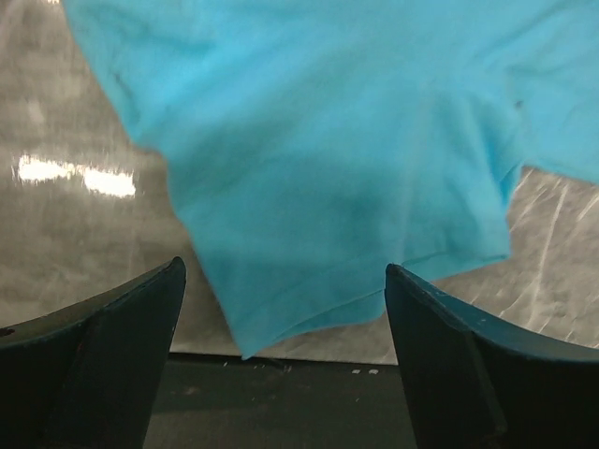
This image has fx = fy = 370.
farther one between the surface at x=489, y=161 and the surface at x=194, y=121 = The surface at x=489, y=161.
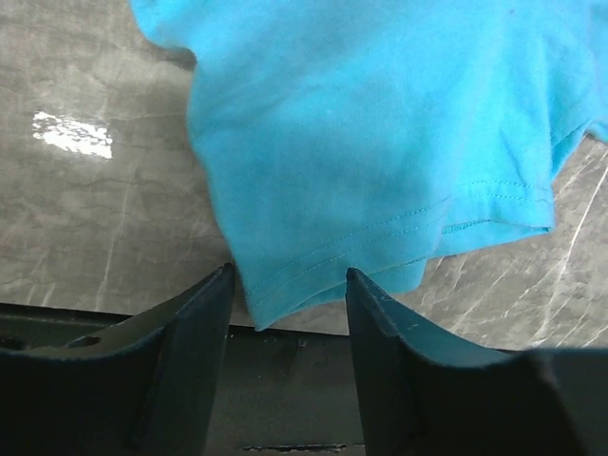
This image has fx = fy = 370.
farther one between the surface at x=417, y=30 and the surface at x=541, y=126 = The surface at x=541, y=126.
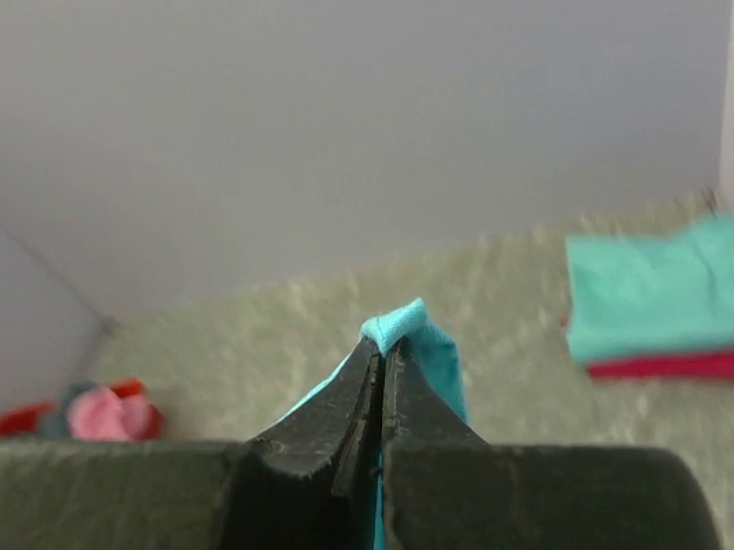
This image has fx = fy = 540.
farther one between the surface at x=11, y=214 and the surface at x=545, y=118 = The surface at x=11, y=214.
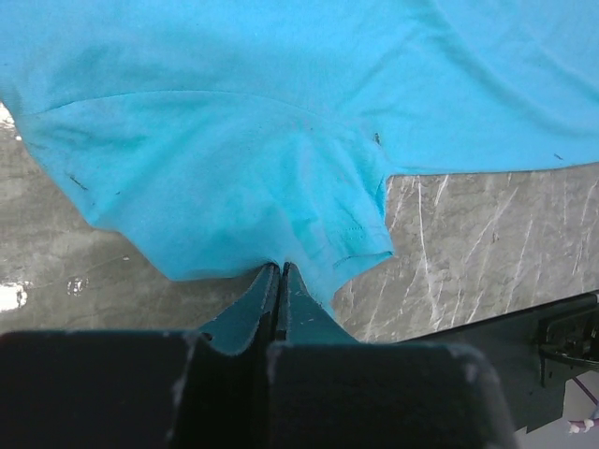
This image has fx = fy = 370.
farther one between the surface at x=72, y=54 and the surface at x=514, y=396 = The surface at x=514, y=396.
